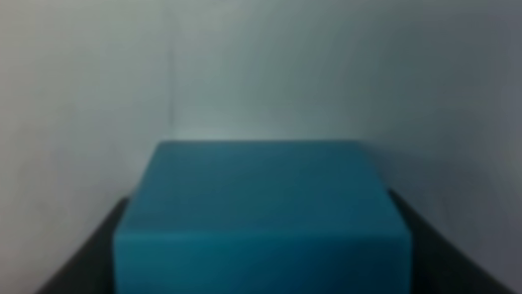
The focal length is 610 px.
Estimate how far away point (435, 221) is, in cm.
11.9
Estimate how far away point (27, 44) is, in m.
0.11
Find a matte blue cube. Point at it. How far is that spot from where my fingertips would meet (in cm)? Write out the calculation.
Where the fingertips would meet: pixel (244, 224), depth ≈ 12.0 cm
Matte blue cube: pixel (236, 226), depth ≈ 9.1 cm
Ahead = object depth - fingertip depth = 9.1 - 12.0 = -2.9 cm
Right of the fingertips ≈ -0.2 cm
Down from the fingertips ≈ -0.7 cm
Straight-line distance = √(ahead² + right² + down²) = √((-2.9)² + (-0.2)² + (-0.7)²) = 3.0 cm
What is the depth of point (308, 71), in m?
0.11
